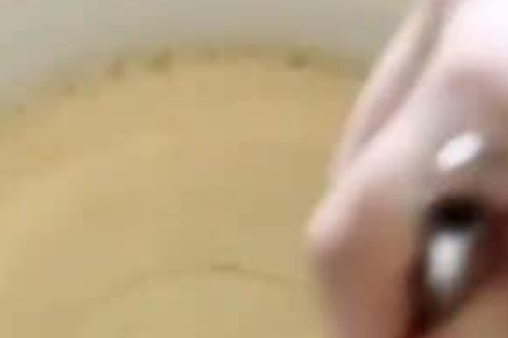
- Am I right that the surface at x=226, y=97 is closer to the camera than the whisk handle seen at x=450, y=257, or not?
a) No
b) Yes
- a) No
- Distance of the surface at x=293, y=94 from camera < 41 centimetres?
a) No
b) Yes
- a) No
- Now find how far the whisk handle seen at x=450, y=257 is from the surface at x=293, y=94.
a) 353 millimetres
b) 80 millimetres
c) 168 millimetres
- c) 168 millimetres
